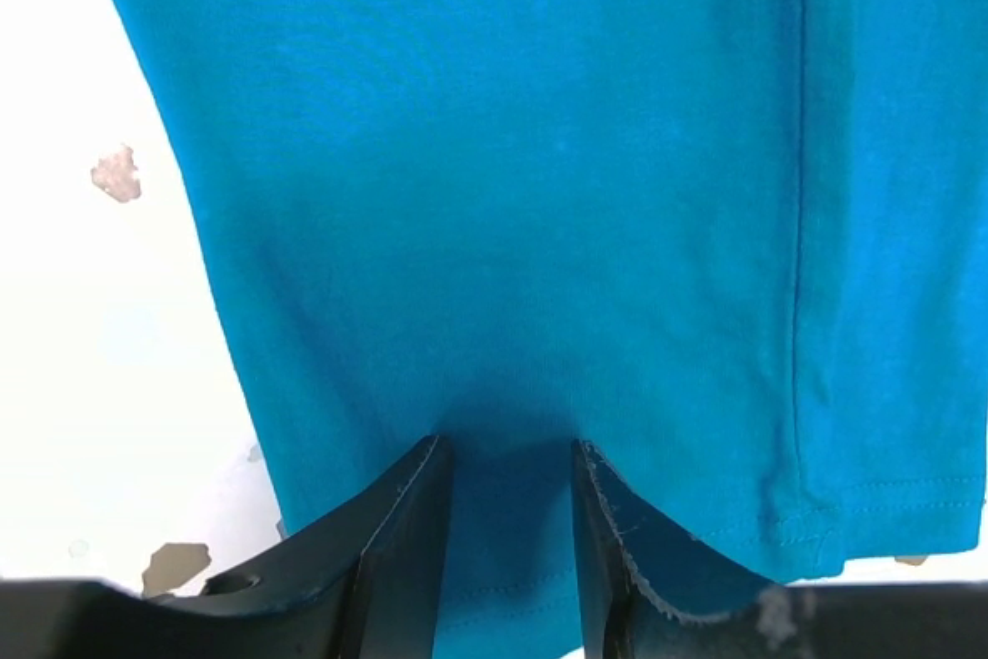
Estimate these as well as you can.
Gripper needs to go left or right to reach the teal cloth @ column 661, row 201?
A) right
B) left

A)

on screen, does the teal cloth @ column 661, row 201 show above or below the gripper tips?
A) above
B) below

A)

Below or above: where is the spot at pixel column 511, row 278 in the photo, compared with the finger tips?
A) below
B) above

B)

